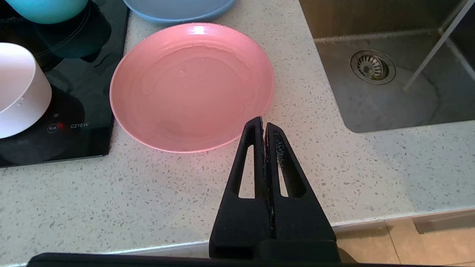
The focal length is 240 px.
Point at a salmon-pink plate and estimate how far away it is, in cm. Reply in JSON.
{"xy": [190, 85], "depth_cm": 33.5}
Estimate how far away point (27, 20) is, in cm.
40.0
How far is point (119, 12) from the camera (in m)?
0.41
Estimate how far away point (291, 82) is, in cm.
33.1
